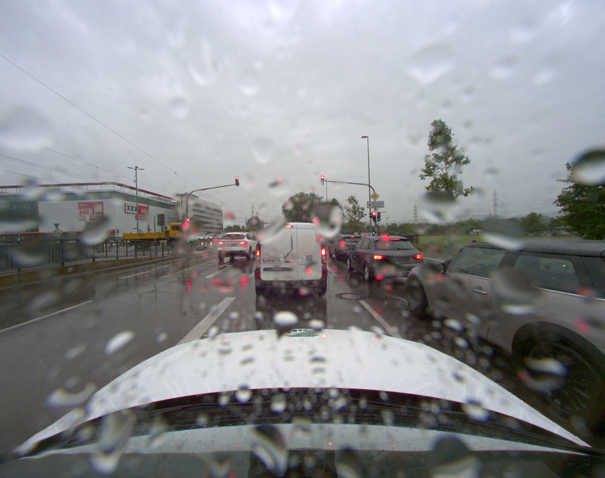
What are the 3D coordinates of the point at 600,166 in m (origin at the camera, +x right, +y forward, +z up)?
(35.41, 31.40, 8.58)

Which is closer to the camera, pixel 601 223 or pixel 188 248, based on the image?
pixel 188 248

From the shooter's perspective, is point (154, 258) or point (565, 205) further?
point (565, 205)

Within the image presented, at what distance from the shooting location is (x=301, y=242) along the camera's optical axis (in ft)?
19.4

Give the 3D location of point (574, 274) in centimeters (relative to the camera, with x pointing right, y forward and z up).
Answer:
(233, 228, -30)

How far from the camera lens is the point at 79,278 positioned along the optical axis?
29.6ft

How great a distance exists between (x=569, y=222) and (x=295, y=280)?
44.2 metres

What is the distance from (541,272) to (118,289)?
14.6 meters

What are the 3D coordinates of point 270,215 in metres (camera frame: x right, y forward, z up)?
(-0.74, 5.87, 0.53)

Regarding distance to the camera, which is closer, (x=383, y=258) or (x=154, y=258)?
(x=383, y=258)

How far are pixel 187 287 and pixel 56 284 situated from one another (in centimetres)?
1507

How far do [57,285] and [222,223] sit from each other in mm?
7554

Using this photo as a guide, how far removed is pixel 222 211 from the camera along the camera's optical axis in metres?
14.2

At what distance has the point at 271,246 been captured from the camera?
589 centimetres

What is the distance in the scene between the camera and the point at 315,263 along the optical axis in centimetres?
594

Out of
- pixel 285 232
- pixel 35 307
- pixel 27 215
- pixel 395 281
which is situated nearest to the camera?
pixel 285 232

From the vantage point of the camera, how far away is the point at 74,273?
30.1 ft

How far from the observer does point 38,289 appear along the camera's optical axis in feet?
23.7

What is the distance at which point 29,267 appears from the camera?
25.8ft

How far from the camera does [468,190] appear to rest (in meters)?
15.7

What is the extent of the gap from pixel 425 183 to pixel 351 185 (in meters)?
6.10

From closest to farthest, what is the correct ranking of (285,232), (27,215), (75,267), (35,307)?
(285,232), (35,307), (75,267), (27,215)

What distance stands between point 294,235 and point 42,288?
798 centimetres
